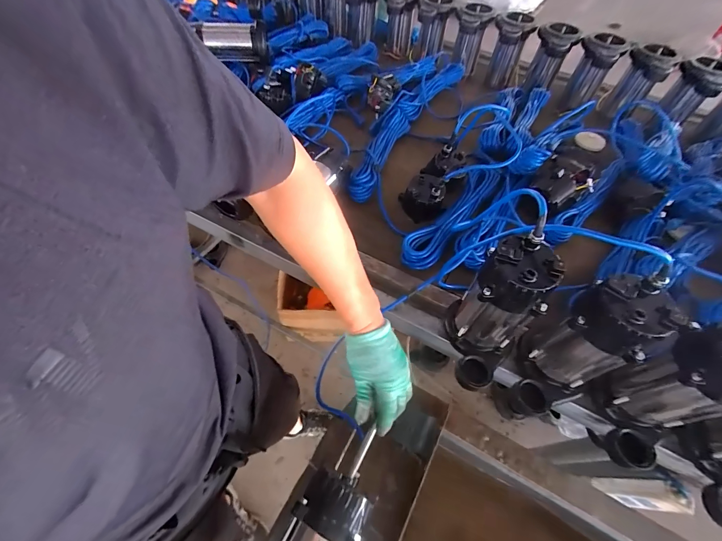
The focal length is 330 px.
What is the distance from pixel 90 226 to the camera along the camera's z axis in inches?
7.29

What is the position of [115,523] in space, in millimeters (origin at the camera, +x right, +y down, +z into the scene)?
(-202, 209, 273)

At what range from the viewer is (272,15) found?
1337mm

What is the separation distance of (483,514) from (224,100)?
0.700m

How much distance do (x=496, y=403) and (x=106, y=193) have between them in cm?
140.9

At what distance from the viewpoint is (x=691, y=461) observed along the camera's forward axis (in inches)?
19.75

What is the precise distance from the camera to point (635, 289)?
1.347 ft

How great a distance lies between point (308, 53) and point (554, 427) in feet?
5.318

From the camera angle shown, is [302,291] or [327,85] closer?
[327,85]

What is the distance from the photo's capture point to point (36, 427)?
0.574 ft

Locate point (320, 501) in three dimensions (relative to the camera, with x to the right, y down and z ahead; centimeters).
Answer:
(-5.0, 28.2, 40.4)

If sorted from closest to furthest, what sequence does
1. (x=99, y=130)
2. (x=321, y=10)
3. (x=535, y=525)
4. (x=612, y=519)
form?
(x=99, y=130) → (x=612, y=519) → (x=535, y=525) → (x=321, y=10)

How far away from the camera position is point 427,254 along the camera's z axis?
0.674m

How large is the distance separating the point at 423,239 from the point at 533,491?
47.3 cm

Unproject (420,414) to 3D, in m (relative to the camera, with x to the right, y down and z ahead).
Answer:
(0.096, 0.232, 0.535)

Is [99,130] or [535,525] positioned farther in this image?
[535,525]

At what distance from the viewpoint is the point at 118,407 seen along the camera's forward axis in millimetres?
214

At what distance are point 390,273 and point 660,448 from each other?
20.44 inches

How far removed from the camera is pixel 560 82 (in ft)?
3.648

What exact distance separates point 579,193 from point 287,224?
69.7 cm

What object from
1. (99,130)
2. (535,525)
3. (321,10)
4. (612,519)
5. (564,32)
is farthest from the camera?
(321,10)

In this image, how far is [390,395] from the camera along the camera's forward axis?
1.449 ft

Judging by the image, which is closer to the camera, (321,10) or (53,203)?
(53,203)
